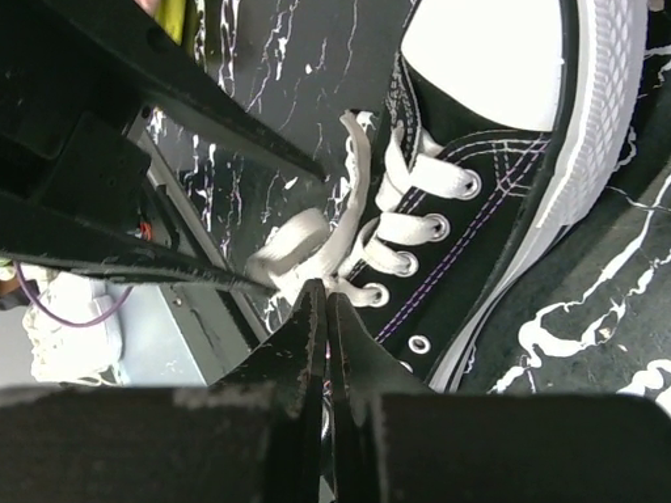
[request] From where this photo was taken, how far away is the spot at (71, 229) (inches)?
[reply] 6.5
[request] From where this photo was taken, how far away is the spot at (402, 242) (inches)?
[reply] 6.5
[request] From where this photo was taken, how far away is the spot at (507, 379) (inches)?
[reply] 8.6
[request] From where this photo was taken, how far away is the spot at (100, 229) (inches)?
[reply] 6.7
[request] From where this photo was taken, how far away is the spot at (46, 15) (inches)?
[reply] 6.0
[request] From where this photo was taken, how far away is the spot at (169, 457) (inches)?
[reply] 1.3
